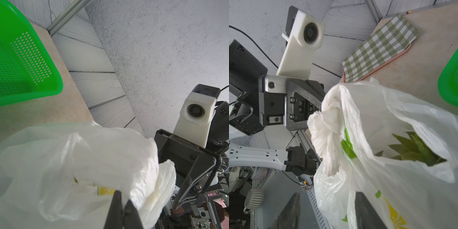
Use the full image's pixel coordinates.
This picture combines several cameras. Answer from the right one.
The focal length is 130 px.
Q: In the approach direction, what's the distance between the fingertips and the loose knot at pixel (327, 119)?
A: About 3.5 cm.
